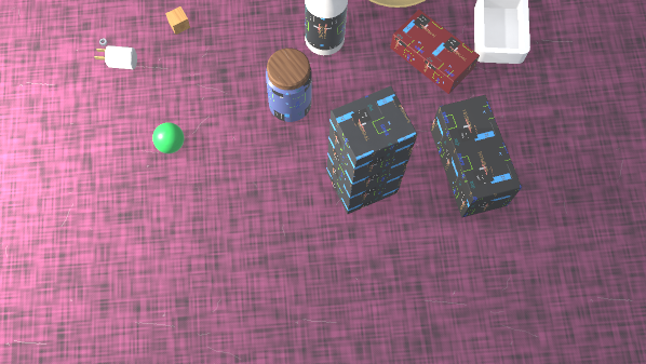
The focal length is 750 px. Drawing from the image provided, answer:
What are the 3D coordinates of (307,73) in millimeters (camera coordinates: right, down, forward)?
(-20, -137, 953)

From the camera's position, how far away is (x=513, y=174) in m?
0.949

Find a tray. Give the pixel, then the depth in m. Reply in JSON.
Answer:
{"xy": [501, 28], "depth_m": 1.103}

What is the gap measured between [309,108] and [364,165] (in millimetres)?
221

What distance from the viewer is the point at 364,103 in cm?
84.3

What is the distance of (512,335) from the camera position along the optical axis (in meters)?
0.955

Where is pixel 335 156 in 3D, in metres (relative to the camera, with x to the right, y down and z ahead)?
(0.015, -0.032, 0.920)

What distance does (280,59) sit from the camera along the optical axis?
3.145ft

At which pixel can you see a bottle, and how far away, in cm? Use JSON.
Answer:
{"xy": [325, 10], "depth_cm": 97.9}

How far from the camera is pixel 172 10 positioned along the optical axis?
1.081 meters

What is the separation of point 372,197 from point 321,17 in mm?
246

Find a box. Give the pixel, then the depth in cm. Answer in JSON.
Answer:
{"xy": [433, 51], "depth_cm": 104.8}

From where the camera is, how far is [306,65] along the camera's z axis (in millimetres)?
957

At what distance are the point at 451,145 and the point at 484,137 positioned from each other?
1.66 inches

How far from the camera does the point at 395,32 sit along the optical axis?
41.61 inches

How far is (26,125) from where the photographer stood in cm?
104.1
